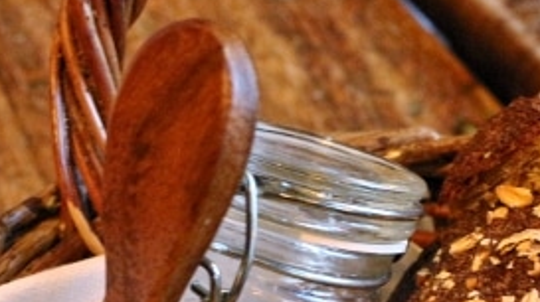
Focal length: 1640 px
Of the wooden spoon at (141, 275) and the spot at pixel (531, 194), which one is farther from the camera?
the spot at pixel (531, 194)
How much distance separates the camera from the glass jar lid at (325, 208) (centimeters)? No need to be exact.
45 centimeters
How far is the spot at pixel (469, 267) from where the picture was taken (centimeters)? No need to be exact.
47 centimeters
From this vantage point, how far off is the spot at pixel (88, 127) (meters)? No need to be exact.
0.45 meters
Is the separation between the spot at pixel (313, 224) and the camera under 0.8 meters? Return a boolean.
true
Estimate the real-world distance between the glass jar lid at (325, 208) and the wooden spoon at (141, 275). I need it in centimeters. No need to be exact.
7 centimeters
